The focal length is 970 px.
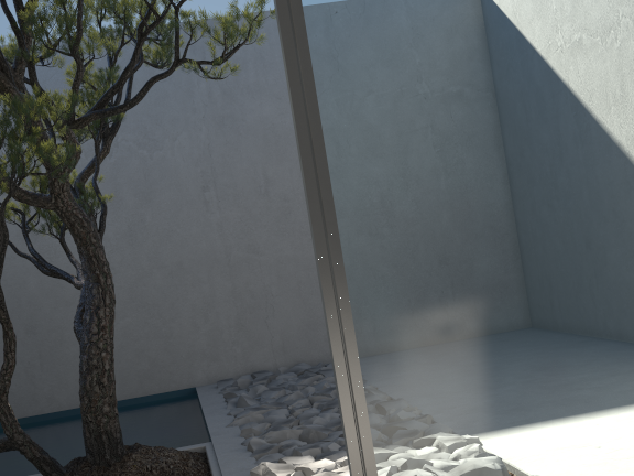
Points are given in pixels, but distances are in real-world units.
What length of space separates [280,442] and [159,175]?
3.18 meters

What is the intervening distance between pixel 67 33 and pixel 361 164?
2341mm

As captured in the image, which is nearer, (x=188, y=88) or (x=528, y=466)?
(x=528, y=466)

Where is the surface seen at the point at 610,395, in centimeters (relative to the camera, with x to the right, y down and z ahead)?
(50, 27, 166)

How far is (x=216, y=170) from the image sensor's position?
743cm

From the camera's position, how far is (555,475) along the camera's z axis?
1.65 meters

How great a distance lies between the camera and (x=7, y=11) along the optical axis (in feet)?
12.7

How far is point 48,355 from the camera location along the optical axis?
718 cm

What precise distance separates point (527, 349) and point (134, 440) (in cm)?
444

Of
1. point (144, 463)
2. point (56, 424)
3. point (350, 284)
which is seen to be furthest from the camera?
point (56, 424)

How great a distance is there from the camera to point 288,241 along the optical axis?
24.6 ft

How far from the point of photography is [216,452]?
4.73m

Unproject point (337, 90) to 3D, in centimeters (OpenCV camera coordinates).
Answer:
(3, -24, 160)

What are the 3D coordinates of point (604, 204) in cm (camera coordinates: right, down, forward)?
(49, -6, 167)

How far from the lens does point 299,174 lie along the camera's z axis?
7.53m

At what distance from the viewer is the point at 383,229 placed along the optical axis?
1.61 metres

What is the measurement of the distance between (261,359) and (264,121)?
1.83 m

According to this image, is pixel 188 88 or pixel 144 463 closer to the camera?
pixel 144 463

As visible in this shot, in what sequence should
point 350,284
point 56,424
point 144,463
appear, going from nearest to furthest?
1. point 350,284
2. point 144,463
3. point 56,424

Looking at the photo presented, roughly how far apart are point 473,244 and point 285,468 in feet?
8.60

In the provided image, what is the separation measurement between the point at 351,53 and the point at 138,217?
5882 millimetres

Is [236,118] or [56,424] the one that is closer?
[56,424]

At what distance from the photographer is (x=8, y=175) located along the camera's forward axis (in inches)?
153
